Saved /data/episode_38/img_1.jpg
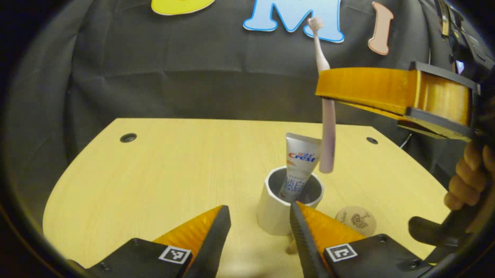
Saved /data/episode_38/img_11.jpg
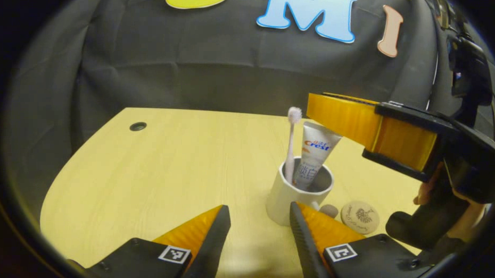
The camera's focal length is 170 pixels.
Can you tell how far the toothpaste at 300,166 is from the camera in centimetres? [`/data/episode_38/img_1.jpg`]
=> 22.0 cm
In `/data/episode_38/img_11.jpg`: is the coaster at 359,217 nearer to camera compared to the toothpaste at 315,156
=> no
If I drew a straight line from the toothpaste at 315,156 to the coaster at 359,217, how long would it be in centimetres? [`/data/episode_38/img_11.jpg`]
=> 24.2 cm
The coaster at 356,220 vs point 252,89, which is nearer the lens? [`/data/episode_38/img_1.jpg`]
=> the coaster at 356,220
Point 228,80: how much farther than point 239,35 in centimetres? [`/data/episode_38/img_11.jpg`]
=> 10.3 cm
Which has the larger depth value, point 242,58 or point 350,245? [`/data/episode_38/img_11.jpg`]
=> point 242,58
